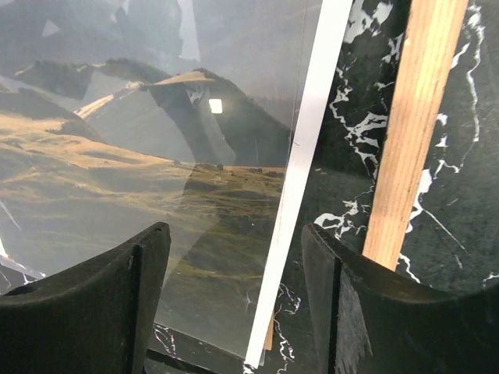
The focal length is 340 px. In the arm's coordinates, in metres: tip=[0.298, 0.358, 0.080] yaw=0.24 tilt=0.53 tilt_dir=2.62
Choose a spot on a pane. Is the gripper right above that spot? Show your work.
Pane: pixel (123, 103)
Going straight down, the gripper lands at: (273, 177)
Gap right in the picture ≈ -0.095 m
Gap up in the picture ≈ 0.033 m
Picture right, in the arm's axes = (cos(yaw), sin(yaw)) = (cos(0.24), sin(0.24)) = (0.971, 0.238)
Picture up, in the arm's axes = (-sin(yaw), cos(yaw)) = (-0.238, 0.971)
Move = gap right × picture right + gap up × picture up = -0.095 × (0.971, 0.238) + 0.033 × (-0.238, 0.971) = (-0.100, 0.009) m
Target = tip + move = (0.298, 0.358) + (-0.100, 0.009) = (0.198, 0.367) m
Distance to move = √((-0.100)² + 0.009²) = 0.100 m
Lined up (within 0.02 m)? 0.100 ≥ 0.02, so no
